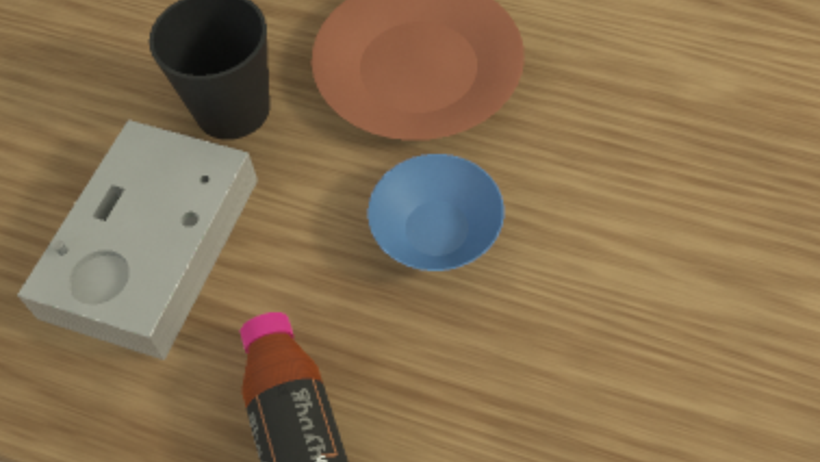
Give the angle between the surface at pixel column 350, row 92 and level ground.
24°

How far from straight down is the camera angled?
30°

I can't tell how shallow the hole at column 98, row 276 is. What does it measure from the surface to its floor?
7 millimetres

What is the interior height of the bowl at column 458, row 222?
23 millimetres

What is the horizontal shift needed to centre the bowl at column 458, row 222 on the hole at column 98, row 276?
213 millimetres

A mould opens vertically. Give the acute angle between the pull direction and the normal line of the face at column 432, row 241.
1°

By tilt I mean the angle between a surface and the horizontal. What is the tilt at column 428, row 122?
24°

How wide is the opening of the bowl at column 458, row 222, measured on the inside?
86 millimetres

